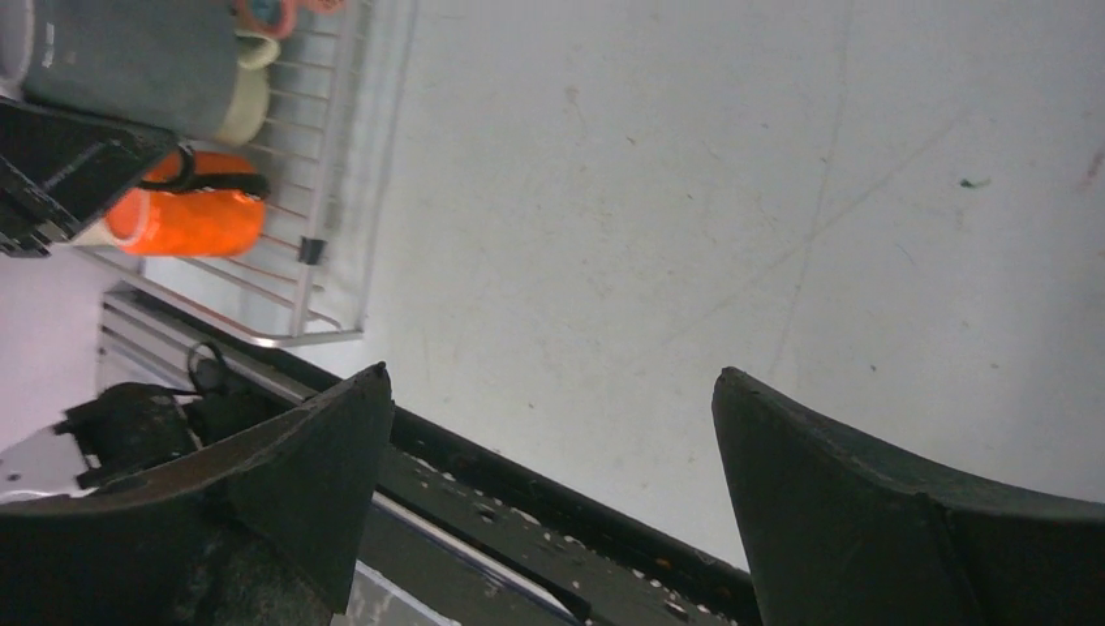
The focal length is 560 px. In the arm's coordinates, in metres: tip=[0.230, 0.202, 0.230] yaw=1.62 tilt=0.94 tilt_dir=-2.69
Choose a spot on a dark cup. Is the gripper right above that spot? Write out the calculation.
Dark cup: pixel (128, 59)
Going straight down, the gripper lands at: (724, 322)
Gap right in the image ≈ -0.268 m
Gap up in the image ≈ 0.142 m
Image right, in the arm's axes = (cos(yaw), sin(yaw)) = (cos(1.62), sin(1.62)) = (-0.049, 0.999)
Image up, in the arm's axes = (-sin(yaw), cos(yaw)) = (-0.999, -0.049)
Move = gap right * image right + gap up * image up = -0.268 * (-0.049, 0.999) + 0.142 * (-0.999, -0.049) = (-0.129, -0.275) m
Target = tip + move = (0.230, 0.202) + (-0.129, -0.275) = (0.101, -0.073) m
Length of the move = sqrt((-0.129)^2 + (-0.275)^2) = 0.304 m
Lined up (within 0.02 m)? 0.304 >= 0.02, so no
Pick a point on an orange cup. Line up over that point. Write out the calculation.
Orange cup: pixel (205, 222)
Going straight down, the gripper lands at: (724, 322)
Gap right in the image ≈ -0.374 m
Gap up in the image ≈ 0.071 m
Image right, in the arm's axes = (cos(yaw), sin(yaw)) = (cos(1.62), sin(1.62)) = (-0.049, 0.999)
Image up, in the arm's axes = (-sin(yaw), cos(yaw)) = (-0.999, -0.049)
Move = gap right * image right + gap up * image up = -0.374 * (-0.049, 0.999) + 0.071 * (-0.999, -0.049) = (-0.053, -0.377) m
Target = tip + move = (0.230, 0.202) + (-0.053, -0.377) = (0.177, -0.175) m
Length of the move = sqrt((-0.053)^2 + (-0.377)^2) = 0.381 m
Already lined up (within 0.02 m)? 0.381 >= 0.02, so no
